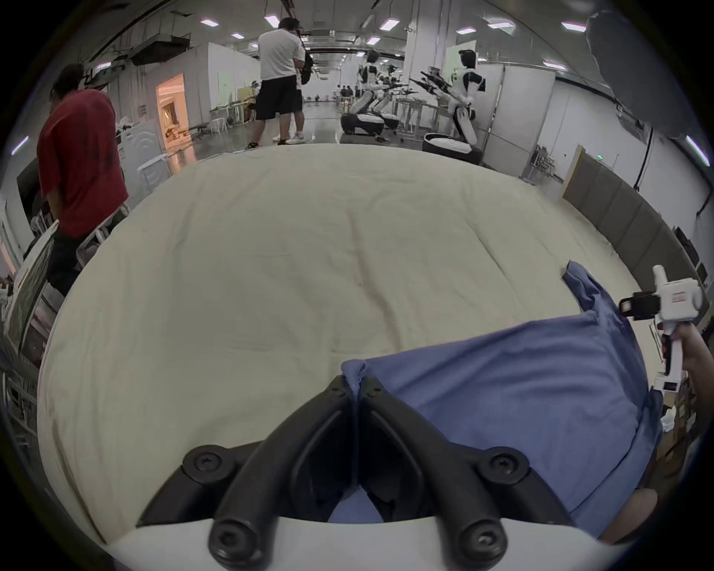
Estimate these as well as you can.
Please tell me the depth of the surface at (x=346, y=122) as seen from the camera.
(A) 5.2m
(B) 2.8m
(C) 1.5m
(B) 2.8m

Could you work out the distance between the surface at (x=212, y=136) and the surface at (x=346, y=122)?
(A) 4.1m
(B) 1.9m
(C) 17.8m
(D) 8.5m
(A) 4.1m

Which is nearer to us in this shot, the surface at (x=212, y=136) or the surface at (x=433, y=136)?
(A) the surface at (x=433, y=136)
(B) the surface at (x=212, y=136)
(A) the surface at (x=433, y=136)

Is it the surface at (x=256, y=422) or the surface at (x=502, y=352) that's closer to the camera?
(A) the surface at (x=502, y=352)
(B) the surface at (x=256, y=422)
(B) the surface at (x=256, y=422)

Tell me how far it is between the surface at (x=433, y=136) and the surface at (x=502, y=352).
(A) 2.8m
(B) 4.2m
(A) 2.8m

